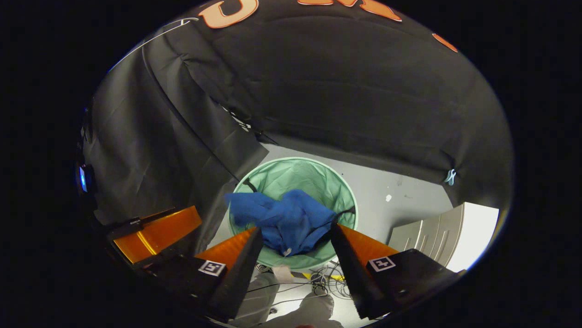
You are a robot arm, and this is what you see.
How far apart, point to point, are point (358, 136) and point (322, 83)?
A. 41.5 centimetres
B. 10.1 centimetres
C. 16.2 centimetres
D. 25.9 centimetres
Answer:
A
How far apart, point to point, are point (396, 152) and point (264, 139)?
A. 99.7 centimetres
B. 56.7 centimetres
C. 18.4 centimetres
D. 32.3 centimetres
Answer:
A
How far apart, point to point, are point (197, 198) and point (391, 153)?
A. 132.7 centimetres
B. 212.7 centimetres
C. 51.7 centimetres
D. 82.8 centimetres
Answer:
A
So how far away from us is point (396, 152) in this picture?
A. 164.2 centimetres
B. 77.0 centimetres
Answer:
B
